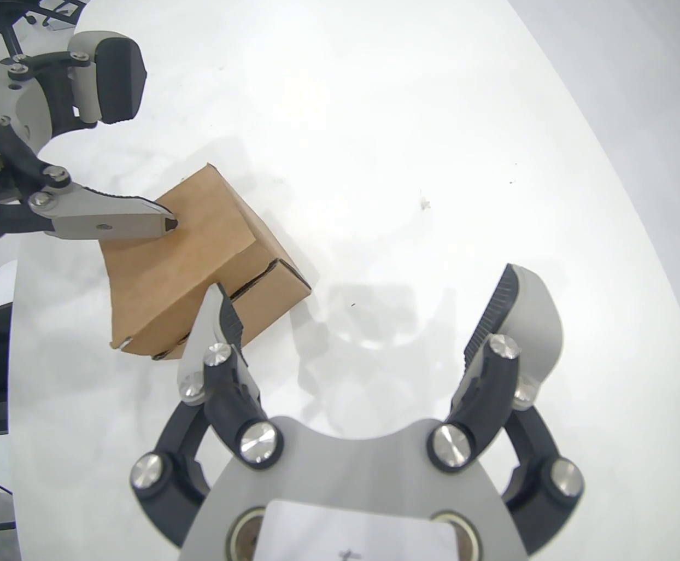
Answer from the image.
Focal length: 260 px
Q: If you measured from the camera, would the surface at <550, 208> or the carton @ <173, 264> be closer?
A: the carton @ <173, 264>
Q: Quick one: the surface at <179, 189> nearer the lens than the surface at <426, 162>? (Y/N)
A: Y
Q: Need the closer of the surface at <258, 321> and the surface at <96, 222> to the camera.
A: the surface at <96, 222>
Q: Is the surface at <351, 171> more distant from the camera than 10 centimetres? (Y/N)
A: Y
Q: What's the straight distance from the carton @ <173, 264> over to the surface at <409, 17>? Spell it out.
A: thirty-six centimetres
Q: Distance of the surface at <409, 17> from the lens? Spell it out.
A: twenty-six centimetres
